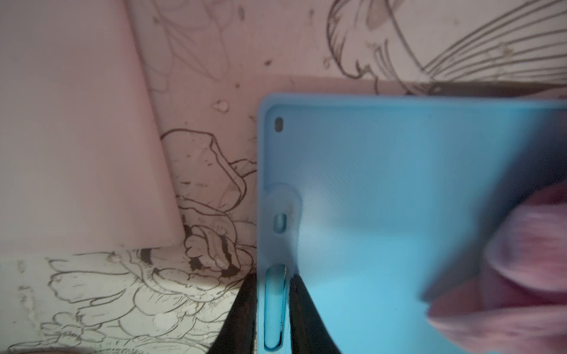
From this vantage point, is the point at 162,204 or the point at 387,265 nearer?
the point at 162,204

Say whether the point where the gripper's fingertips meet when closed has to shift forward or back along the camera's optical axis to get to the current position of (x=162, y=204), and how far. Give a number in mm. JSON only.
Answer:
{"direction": "back", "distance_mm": 24}

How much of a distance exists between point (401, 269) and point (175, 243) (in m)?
0.104

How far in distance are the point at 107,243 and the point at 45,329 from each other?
6.1 cm

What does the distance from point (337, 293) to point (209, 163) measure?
0.087 m

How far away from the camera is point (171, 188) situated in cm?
7.0

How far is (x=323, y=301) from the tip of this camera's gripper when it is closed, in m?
0.028

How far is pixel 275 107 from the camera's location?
65mm

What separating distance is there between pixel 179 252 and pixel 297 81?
0.076m

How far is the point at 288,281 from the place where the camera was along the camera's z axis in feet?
0.304

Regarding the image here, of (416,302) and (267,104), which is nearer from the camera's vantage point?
(267,104)

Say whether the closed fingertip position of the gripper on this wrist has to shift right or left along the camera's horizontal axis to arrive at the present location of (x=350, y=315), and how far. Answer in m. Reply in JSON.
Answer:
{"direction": "right", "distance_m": 0.041}

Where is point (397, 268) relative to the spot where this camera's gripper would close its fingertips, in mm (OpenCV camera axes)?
(60, -7, 0)

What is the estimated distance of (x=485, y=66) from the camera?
2.57 inches

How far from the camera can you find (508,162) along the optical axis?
77 millimetres

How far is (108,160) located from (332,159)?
7.5 cm

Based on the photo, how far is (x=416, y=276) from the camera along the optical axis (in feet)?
0.320

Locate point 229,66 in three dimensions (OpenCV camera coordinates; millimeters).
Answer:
(-13, -29, 57)

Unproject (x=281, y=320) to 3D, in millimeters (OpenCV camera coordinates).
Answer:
(4, 69, 100)

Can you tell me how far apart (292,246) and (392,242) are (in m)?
0.046

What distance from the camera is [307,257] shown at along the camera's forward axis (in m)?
0.090

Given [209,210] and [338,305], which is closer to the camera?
[209,210]

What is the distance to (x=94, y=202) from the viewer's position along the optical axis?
6.8 centimetres

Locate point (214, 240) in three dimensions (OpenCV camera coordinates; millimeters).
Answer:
(-24, 26, 82)

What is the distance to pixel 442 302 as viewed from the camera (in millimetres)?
102
